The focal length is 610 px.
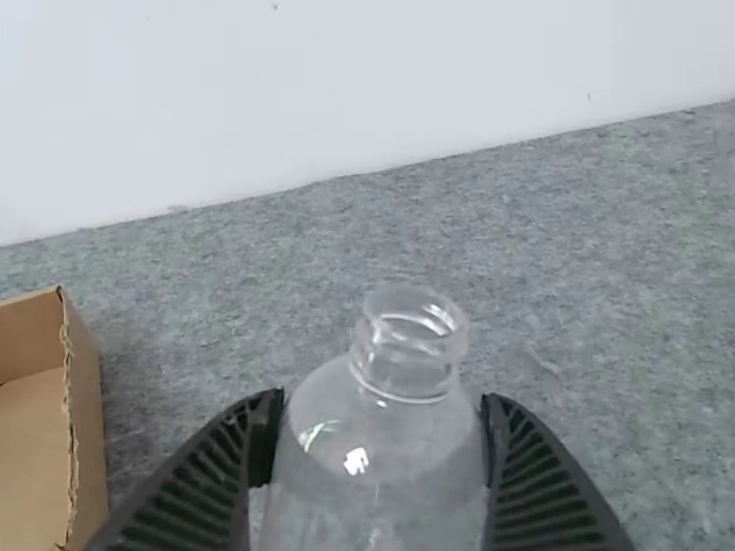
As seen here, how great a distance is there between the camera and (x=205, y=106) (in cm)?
43.5

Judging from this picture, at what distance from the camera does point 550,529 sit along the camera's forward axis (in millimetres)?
88

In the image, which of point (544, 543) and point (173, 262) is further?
point (173, 262)

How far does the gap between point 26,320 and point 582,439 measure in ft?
0.964

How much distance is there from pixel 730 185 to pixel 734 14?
0.152 metres

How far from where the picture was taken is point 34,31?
38.2 centimetres

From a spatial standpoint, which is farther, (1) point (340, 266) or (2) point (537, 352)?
(1) point (340, 266)

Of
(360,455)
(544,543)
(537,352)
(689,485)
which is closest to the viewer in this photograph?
(544,543)

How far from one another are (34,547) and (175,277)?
0.186 meters

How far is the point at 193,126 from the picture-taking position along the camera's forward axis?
0.442 metres

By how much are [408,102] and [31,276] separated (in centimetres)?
29.7

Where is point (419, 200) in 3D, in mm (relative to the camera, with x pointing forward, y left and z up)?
(458, -39, 57)

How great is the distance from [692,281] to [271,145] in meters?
0.304

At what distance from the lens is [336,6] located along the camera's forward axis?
16.20 inches

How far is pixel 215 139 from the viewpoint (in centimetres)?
45.1

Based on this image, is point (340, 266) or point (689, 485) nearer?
point (689, 485)

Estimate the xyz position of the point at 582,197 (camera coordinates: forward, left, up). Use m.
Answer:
(0.444, -0.157, 0.057)

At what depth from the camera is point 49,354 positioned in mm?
350

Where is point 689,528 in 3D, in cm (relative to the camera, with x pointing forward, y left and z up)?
(25.7, -13.7, -10.8)

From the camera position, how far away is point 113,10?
0.384 m

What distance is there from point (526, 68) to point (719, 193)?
6.62 inches

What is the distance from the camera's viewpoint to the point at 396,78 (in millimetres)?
453

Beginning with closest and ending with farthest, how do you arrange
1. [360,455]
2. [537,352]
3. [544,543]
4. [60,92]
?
[544,543], [360,455], [537,352], [60,92]
